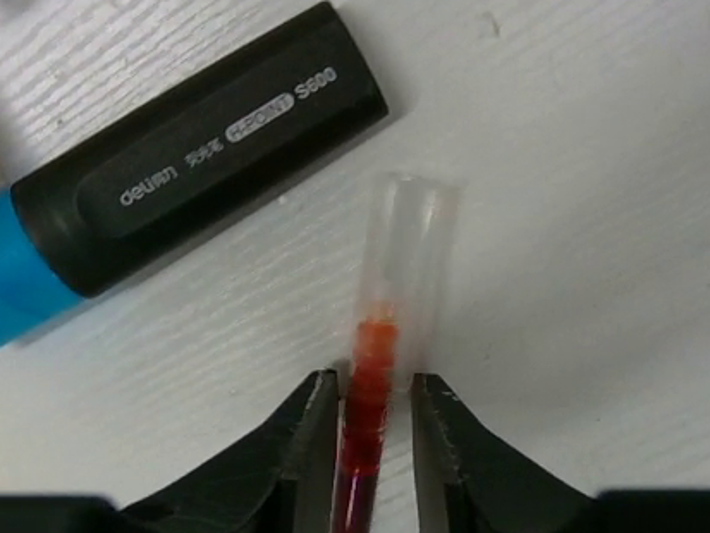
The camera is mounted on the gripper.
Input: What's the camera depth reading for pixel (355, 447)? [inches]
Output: 5.8
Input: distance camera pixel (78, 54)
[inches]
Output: 5.4
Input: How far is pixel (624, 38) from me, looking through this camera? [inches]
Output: 5.0
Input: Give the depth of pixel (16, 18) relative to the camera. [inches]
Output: 5.4
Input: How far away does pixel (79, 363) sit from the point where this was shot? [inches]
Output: 6.1
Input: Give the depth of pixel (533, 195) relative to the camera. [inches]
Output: 5.4
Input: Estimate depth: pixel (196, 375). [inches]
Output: 6.0
